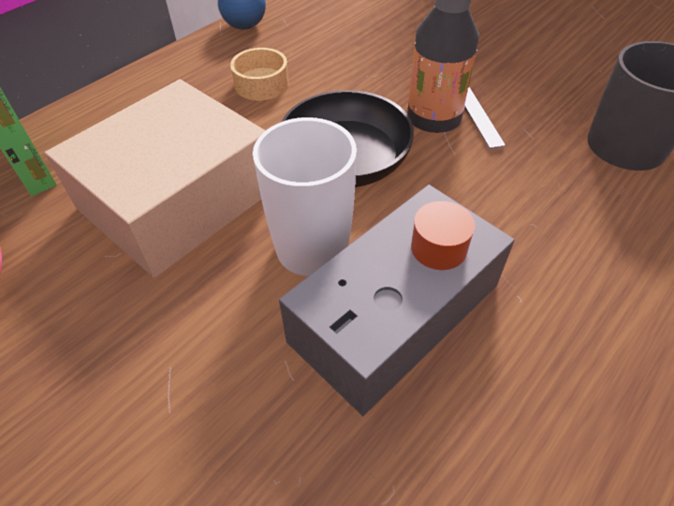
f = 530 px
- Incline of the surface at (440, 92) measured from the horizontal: 90 deg
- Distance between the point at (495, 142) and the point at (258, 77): 10 inches
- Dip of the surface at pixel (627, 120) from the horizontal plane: 89 deg
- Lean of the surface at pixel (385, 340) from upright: 90 deg
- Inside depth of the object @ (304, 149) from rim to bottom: 4 inches
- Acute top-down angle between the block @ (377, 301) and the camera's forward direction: 47 deg
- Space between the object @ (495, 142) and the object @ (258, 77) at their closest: 7 inches
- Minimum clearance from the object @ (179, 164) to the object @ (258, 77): 3 inches
